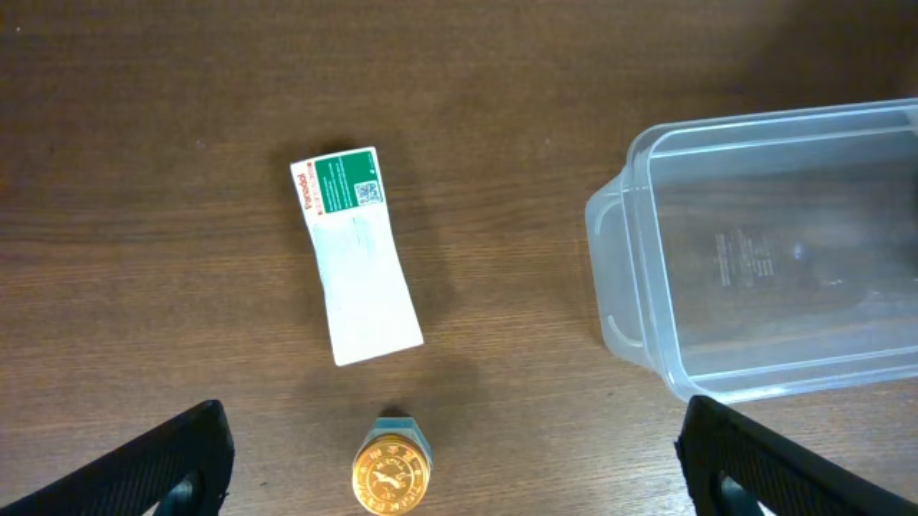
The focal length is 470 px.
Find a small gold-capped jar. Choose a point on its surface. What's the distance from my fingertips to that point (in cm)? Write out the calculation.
Where the fingertips would meet: at (456, 424), depth ≈ 9.5 cm
Small gold-capped jar: at (393, 465), depth ≈ 23.3 cm
Ahead = object depth − fingertip depth = 23.3 − 9.5 = 13.8 cm
Right of the fingertips ≈ -3.3 cm
Down from the fingertips ≈ 7.0 cm
Straight-line distance = √(ahead² + right² + down²) = √(13.8² + (-3.3)² + 7.0²) = 15.8 cm
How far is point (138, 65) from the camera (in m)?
0.30
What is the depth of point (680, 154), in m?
0.26
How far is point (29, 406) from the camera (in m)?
0.27
